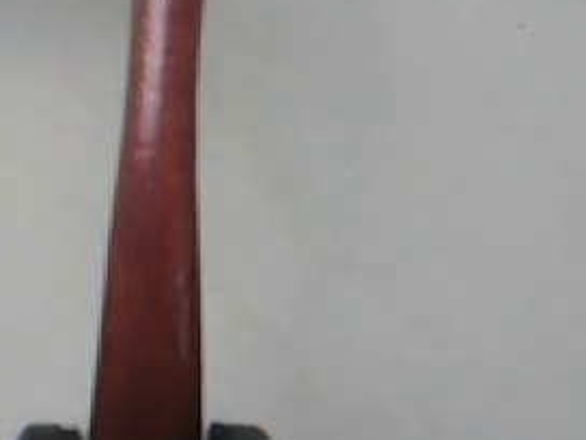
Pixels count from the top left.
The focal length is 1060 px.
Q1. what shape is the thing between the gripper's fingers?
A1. long and narrow, like a handle

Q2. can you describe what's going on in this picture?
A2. a glossy reddish-brown object runs from the bottom edge up to the top on the left side, between two dark gripper tips. behind it is a plain, pale greyish surface with nothing else much on it.

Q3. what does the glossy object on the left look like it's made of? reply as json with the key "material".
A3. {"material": "wood"}

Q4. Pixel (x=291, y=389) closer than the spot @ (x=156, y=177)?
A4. no

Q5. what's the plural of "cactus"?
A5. cacti or cactuses

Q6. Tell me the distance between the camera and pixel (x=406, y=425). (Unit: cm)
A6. 35.3 cm

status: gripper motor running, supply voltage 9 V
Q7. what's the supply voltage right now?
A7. the supply voltage is 9 V.

